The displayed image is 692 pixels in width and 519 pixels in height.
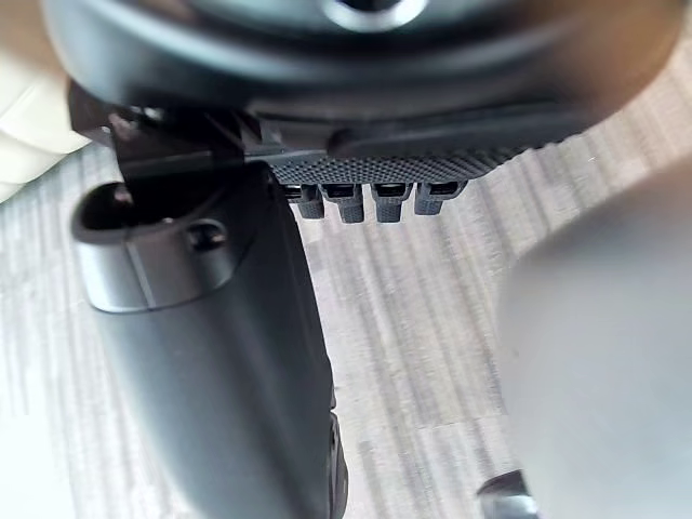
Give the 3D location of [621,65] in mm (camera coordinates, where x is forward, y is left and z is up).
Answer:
(47, -39, 28)

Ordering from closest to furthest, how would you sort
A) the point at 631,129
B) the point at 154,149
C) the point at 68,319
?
the point at 154,149 → the point at 631,129 → the point at 68,319

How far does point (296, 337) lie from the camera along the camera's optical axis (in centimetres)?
6.1

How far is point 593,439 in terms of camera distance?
19.1 centimetres

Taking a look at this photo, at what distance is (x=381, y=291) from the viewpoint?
628 millimetres

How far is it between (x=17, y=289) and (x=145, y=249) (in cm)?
150.7

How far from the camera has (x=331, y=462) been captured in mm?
77

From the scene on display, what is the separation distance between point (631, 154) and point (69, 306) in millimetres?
1397

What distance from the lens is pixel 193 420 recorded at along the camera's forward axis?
2.06 inches

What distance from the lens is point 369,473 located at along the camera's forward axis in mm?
589

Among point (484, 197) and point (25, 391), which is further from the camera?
point (25, 391)

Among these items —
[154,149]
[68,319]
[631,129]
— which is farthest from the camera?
[68,319]

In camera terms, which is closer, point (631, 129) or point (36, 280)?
point (631, 129)

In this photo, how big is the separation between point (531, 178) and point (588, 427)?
1.526 ft

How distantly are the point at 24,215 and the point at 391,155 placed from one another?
1.564m

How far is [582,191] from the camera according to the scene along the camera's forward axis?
530 millimetres

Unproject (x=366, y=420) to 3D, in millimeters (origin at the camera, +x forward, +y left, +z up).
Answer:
(604, -23, -293)

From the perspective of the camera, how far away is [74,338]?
3.104ft

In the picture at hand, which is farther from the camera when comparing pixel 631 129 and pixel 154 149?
pixel 631 129

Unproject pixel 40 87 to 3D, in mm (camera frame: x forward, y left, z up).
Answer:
(695, 682, 380)

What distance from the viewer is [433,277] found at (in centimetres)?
59.7

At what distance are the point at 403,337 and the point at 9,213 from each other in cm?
147.5

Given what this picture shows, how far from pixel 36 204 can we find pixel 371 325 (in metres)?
1.244
